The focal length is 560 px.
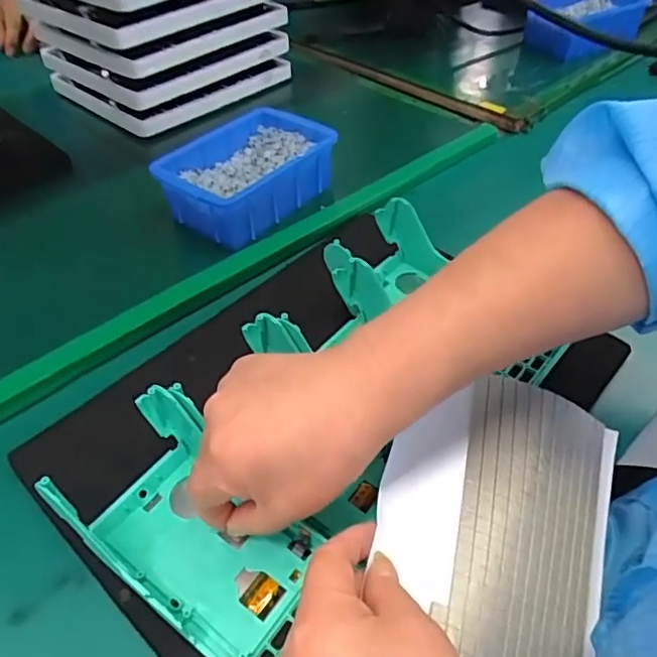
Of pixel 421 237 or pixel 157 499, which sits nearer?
pixel 157 499

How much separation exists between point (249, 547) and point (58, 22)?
0.59 m

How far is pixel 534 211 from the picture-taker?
11.05 inches

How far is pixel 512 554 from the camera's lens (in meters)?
0.29

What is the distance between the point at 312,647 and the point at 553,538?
0.16 meters

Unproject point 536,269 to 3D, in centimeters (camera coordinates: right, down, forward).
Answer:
(9.6, -2.7, 26.0)

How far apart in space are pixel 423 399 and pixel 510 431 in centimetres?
9.5

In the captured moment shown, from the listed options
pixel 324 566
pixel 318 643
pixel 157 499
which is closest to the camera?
pixel 318 643

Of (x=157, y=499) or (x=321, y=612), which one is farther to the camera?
(x=157, y=499)

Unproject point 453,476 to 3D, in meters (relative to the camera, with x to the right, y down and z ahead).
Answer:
(0.067, 0.079, 0.301)

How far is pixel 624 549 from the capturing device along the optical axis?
1.190ft

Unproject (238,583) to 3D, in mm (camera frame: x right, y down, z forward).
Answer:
(-46, 131, 289)

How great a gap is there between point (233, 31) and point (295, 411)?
53.9 centimetres

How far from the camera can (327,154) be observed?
1.654 feet

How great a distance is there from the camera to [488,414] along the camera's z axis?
0.33 meters

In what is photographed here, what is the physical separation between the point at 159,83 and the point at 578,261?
1.659 feet

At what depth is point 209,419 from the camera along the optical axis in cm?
25.9

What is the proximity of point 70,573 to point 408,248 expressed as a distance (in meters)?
0.32

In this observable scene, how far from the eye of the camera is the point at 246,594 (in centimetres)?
28.6

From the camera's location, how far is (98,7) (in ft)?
1.78

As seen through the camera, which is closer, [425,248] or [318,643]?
[318,643]

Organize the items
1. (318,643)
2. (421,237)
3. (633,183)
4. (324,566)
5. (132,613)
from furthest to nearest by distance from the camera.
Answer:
(421,237) → (132,613) → (633,183) → (324,566) → (318,643)

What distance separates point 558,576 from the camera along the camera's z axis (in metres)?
0.29
